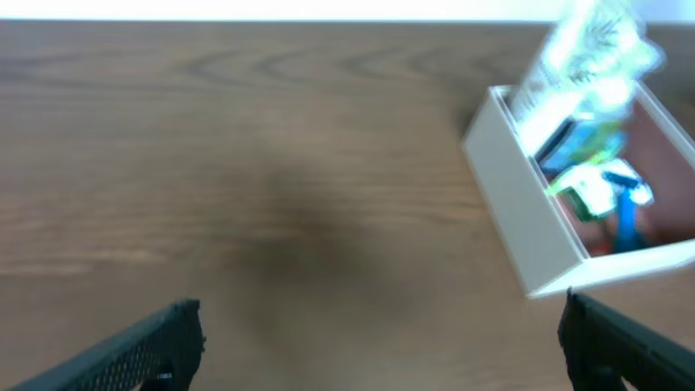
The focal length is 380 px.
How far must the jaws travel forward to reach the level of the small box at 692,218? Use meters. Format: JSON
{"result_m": 0.254}
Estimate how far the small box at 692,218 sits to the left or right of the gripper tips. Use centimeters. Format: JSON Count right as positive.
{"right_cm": 32.3}
